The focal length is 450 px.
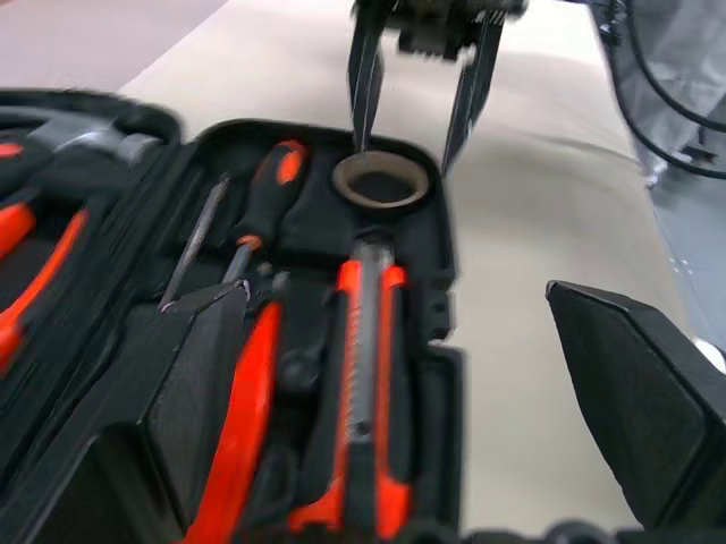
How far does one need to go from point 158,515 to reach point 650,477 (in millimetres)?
74

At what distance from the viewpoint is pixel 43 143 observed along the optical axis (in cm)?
22.8

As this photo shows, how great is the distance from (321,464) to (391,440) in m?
0.025

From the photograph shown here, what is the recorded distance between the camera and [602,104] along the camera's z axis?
14.97 inches

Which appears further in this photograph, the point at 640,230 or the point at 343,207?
the point at 640,230

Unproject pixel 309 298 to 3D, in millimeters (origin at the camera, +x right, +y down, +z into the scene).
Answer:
(-23, 11, 191)

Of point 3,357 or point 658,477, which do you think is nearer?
point 658,477

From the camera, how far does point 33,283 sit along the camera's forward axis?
0.561ft

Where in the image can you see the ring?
(386, 180)

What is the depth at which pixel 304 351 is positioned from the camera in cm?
17.4

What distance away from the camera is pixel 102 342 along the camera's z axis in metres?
0.161

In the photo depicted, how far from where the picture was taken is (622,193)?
296mm

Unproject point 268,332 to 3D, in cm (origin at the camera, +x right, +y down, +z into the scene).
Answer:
(-3.7, 2.3, 17.2)

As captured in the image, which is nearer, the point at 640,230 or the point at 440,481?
the point at 440,481

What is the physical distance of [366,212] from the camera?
0.227 metres

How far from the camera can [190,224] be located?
21.2 cm

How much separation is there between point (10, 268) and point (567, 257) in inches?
10.50

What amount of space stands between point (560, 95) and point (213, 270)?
0.333 meters
